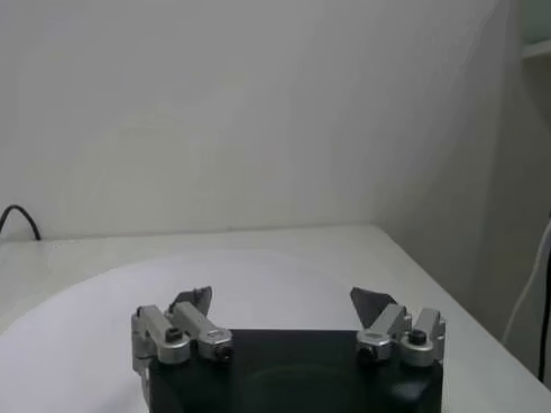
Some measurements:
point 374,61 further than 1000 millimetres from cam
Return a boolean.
false

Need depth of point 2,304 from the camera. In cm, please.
41.7

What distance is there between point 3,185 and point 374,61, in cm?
65.7

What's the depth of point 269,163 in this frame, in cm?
63.1

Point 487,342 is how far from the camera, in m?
0.323

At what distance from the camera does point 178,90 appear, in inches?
23.2

